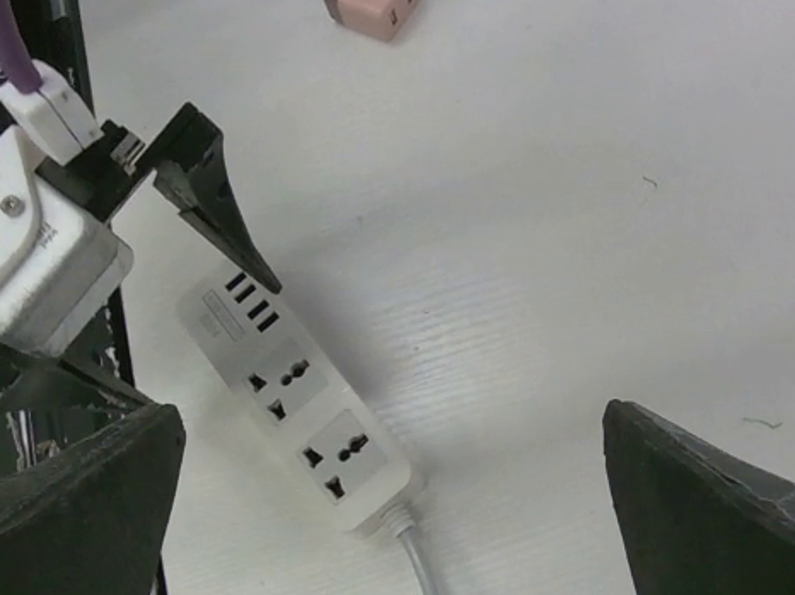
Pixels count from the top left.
Which horizontal direction in the frame should the gripper slide to get away from the white power strip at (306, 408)?
A: left
B: right

B

Does 3 inches of forward motion overshoot the white power strip, in terms of where the gripper's fingertips end up?
A: No
B: Yes

A

